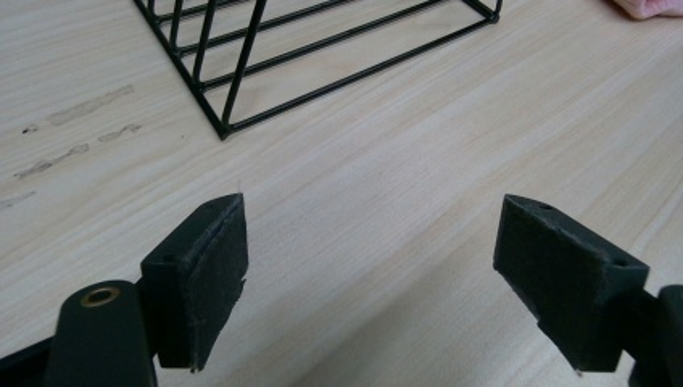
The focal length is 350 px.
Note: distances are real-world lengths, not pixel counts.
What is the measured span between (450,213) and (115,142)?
0.507 ft

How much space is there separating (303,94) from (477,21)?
13.3 cm

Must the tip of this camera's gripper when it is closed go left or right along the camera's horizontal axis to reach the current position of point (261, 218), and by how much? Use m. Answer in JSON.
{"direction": "left", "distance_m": 0.043}

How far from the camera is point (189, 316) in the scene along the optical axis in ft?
0.216

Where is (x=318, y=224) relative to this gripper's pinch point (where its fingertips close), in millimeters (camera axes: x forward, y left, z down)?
(33, 19, 6)

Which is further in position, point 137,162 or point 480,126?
point 480,126

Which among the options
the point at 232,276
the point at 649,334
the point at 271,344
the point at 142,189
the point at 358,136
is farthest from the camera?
the point at 358,136

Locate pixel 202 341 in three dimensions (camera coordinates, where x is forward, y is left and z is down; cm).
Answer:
(7.0, 2.8, 3.0)

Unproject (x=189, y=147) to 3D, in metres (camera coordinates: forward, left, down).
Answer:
(0.161, 0.070, -0.021)

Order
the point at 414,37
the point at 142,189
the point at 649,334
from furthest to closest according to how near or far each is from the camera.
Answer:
the point at 414,37 > the point at 142,189 > the point at 649,334

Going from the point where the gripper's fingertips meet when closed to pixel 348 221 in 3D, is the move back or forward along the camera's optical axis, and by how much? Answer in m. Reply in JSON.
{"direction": "forward", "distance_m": 0.035}

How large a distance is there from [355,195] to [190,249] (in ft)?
0.309

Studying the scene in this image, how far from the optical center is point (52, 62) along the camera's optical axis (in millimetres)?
182

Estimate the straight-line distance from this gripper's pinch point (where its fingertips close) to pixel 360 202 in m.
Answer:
0.040

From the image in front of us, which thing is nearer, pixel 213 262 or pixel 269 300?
pixel 213 262

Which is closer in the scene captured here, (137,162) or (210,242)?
(210,242)

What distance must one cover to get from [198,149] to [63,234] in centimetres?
6.2

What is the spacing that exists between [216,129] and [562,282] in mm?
149

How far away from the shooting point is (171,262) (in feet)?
0.212

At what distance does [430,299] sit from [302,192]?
69mm

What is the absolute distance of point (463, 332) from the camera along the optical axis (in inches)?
5.07

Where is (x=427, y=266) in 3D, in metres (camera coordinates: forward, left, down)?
(0.141, -0.035, 0.029)

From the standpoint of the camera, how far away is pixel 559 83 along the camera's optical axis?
0.668 feet

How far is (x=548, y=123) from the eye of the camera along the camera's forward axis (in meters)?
0.186

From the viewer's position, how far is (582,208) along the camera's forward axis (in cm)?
16.0

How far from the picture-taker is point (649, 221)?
0.159 metres

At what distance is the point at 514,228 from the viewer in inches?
3.53
